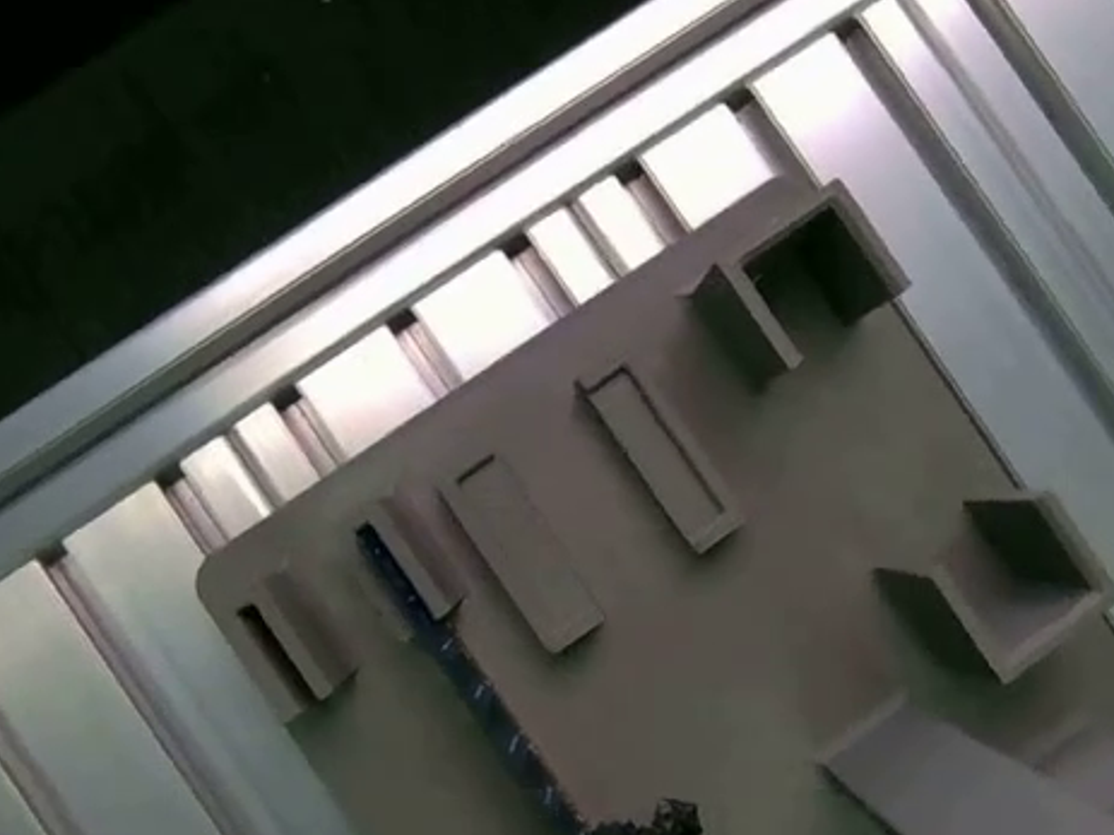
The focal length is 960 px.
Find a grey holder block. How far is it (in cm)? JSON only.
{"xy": [1018, 583], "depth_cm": 26.2}
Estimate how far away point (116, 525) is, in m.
0.27
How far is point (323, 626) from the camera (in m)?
0.26
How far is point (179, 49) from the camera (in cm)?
106.7
